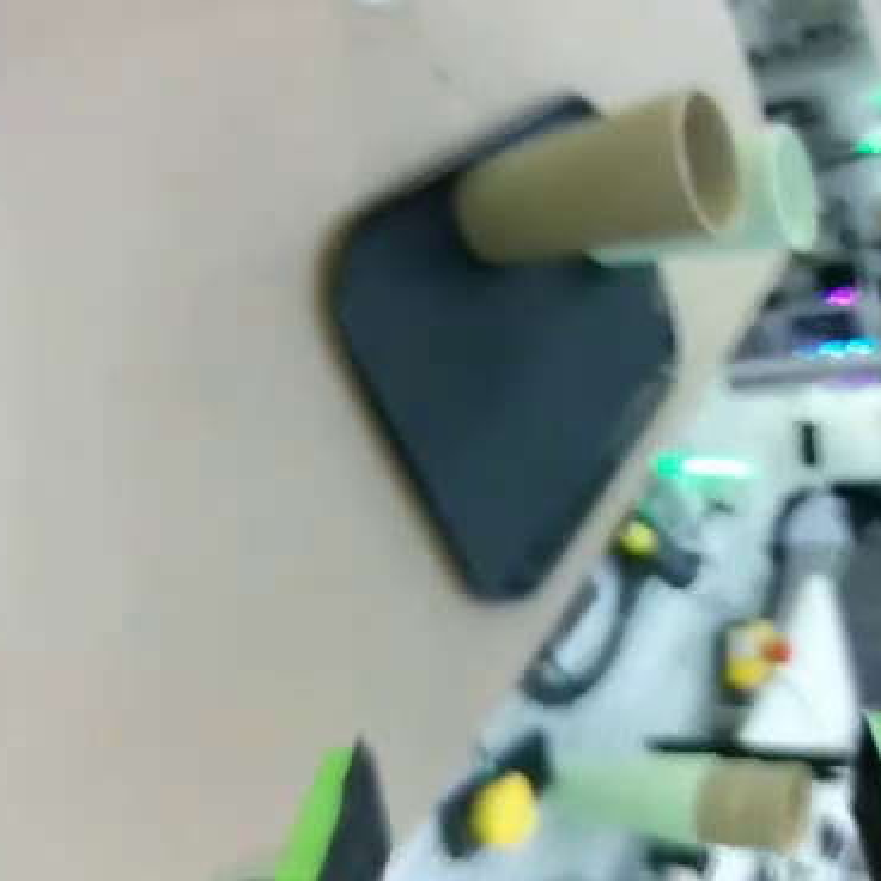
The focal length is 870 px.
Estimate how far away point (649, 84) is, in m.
0.765
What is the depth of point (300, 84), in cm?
42.5
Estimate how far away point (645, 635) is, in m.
1.009
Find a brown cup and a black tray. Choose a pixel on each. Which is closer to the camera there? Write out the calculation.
Brown cup: pixel (647, 171), depth ≈ 44.0 cm
Black tray: pixel (513, 381), depth ≈ 57.0 cm
Depths: 44.0 < 57.0
Closer: brown cup
